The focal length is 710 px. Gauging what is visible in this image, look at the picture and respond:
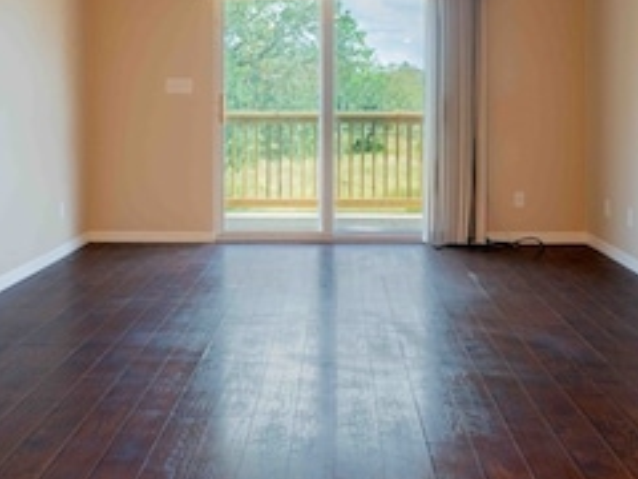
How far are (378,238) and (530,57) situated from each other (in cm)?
185

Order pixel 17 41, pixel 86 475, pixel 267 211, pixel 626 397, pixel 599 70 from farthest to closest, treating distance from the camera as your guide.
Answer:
pixel 267 211 > pixel 599 70 > pixel 17 41 > pixel 626 397 > pixel 86 475

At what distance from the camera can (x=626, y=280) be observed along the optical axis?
14.3 ft

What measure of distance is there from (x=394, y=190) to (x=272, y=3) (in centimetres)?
185

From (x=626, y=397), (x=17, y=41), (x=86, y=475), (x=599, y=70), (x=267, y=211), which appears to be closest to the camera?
(x=86, y=475)

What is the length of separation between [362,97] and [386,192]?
2.79 ft

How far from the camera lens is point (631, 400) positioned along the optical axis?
2.64m

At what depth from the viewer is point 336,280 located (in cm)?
444

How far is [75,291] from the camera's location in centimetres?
420

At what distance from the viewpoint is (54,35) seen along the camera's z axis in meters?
4.78

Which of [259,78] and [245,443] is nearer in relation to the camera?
[245,443]

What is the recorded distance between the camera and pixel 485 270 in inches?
185

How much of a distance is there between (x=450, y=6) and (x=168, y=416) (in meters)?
3.88

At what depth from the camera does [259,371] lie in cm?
295

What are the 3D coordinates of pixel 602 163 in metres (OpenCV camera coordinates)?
(2.08, -0.58, 5.11)

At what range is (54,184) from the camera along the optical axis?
501 centimetres

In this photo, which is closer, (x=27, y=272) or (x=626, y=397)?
(x=626, y=397)

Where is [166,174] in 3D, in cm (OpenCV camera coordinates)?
(-120, -55, 562)

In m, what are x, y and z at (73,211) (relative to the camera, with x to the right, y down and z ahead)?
(-1.84, -0.24, 5.39)

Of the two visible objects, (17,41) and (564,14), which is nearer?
(17,41)

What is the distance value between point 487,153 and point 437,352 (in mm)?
2683

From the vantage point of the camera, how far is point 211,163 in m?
5.59

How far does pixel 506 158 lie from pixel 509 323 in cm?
226
